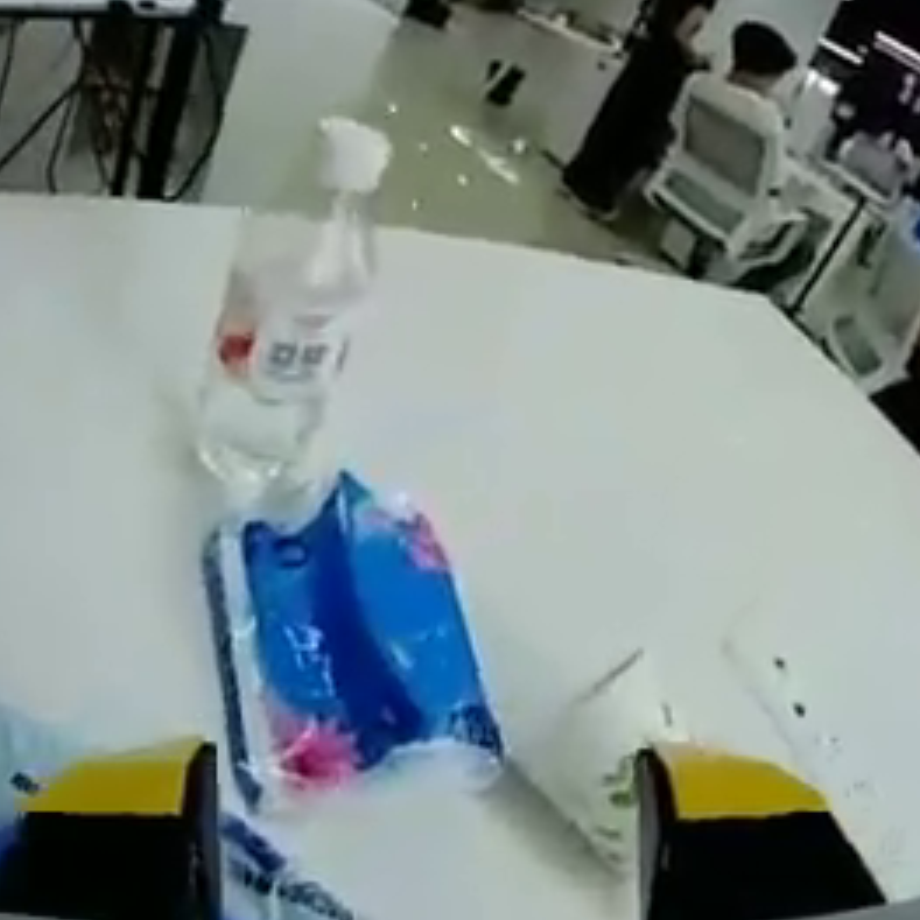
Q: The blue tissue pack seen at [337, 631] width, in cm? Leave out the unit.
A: 10.4
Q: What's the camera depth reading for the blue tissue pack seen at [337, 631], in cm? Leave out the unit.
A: 28.6
